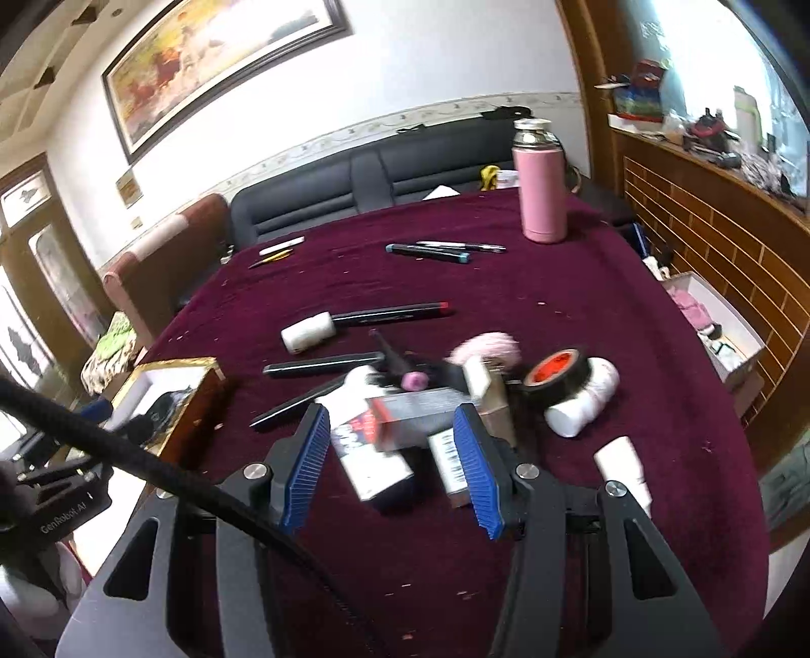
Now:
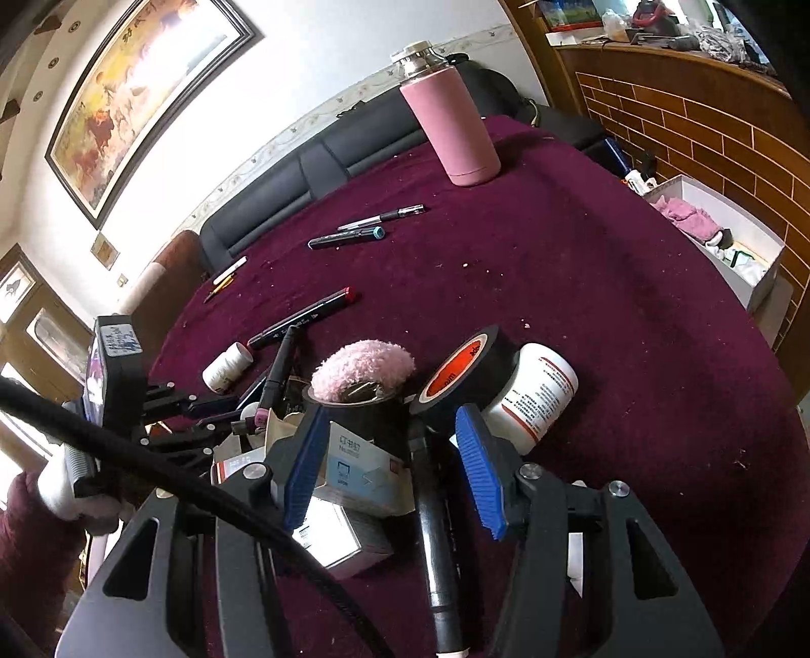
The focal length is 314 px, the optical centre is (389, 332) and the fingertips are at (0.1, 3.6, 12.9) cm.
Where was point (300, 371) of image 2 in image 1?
[413, 349]
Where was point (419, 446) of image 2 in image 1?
[523, 416]
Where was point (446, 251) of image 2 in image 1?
[526, 290]
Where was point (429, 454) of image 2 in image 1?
[528, 422]
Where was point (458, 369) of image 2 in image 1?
[557, 368]
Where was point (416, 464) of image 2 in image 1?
[519, 426]
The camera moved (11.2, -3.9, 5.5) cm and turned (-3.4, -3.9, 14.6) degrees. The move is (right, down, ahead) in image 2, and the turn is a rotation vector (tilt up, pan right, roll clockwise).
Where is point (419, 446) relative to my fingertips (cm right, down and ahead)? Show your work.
Match in image 1: (523, 416)
Lens distortion: too large to triangulate
Estimated depth: about 15.1 cm
Right of the camera: about 1.6 cm
Down from the camera: about 5.8 cm
Offset = (right, down, depth) - fingertips = (1.6, 5.8, 15.1) - (0.1, 3.6, 12.9) = (1.5, 2.2, 2.2) cm
Between the fingers? no
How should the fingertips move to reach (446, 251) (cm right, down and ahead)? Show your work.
Match in image 1: (526, 290)
Lens distortion: too large to triangulate
Estimated depth: about 26.8 cm
Right of the camera: about 5.1 cm
Down from the camera: about -7.2 cm
Offset = (right, down, depth) - fingertips = (5.1, -7.2, 26.8) - (0.1, 3.6, 12.9) = (5.0, -10.8, 13.9) cm
Between the fingers? no
